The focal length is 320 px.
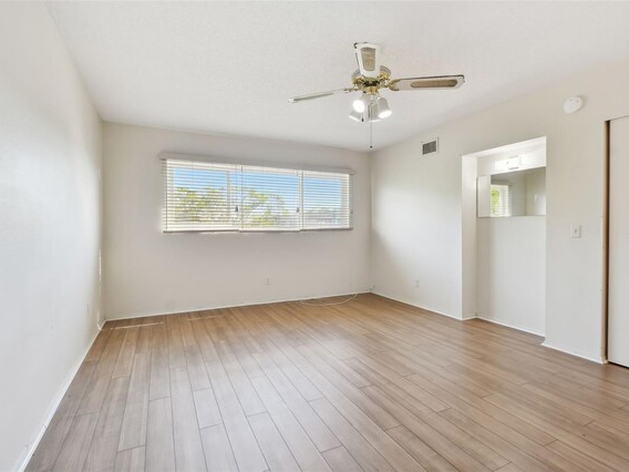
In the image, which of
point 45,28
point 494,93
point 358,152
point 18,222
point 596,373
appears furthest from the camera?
point 358,152

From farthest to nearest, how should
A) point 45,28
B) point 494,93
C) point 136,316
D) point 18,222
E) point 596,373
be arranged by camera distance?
point 136,316 > point 494,93 > point 596,373 > point 45,28 > point 18,222

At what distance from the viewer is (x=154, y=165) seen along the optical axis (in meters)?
4.37

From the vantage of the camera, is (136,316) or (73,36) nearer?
(73,36)

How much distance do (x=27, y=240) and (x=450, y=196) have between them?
4.28 m

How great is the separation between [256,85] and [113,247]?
9.41ft

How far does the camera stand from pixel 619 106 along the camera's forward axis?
2.66 meters

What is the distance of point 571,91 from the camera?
2.96 meters

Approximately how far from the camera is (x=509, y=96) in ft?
11.1

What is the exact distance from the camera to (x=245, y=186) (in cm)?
486

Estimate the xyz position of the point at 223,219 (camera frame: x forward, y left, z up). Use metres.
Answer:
(4.72, 1.36, 0.24)

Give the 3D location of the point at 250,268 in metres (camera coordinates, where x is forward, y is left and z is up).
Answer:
(4.97, 1.00, -0.51)

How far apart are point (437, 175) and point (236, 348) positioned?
3451 millimetres

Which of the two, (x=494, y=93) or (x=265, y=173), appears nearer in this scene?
(x=494, y=93)

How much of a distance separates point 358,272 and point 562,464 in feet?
14.2

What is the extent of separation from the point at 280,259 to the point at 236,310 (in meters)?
1.06

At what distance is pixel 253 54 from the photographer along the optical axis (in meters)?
2.50

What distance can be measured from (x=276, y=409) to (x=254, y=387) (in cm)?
37

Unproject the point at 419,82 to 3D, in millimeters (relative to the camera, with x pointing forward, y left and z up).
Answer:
(2275, -749, 1100)

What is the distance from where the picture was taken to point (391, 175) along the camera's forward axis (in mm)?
5369

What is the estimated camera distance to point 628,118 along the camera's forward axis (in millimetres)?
2637

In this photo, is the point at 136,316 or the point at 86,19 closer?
the point at 86,19

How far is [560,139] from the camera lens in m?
3.07
